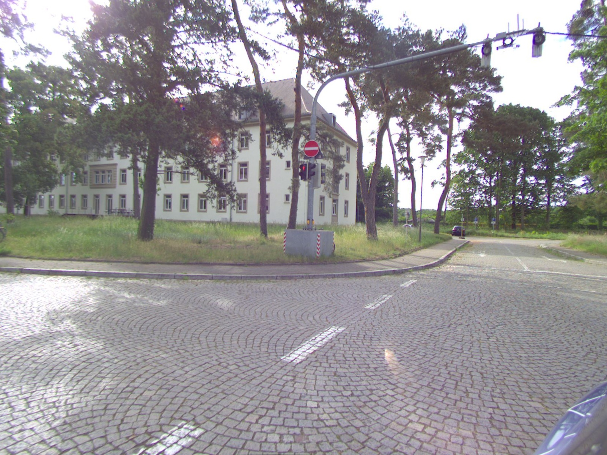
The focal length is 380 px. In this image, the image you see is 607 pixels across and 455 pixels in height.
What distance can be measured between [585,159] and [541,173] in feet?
228

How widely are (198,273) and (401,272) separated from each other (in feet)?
21.6

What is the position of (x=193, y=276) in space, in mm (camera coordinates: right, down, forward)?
(-2849, 1217, 9574)

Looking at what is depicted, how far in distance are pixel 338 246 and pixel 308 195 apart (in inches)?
904

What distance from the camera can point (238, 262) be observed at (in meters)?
11.6

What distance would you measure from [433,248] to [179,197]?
1359 inches

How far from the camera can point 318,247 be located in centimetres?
1311

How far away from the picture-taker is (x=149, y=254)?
11.7 metres

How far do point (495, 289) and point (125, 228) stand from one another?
17.9 meters

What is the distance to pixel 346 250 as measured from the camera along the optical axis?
50.6ft

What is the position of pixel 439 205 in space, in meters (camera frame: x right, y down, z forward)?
(14.00, -2.17, 40.21)

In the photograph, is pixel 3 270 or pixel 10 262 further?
pixel 10 262

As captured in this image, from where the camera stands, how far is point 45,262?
10.2 m

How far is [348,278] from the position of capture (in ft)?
34.4

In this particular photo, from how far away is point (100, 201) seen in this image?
176 feet

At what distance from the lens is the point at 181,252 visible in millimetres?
11998

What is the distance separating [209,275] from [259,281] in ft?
4.84

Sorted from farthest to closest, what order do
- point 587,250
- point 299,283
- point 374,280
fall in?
point 587,250
point 374,280
point 299,283

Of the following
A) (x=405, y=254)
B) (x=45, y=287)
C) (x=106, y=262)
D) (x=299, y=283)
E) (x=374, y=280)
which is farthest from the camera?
(x=405, y=254)

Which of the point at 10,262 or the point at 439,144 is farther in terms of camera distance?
the point at 439,144

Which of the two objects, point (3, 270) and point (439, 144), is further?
point (439, 144)

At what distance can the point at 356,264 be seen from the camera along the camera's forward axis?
1287cm

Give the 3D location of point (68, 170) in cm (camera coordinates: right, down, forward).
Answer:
(-3726, -869, 5712)
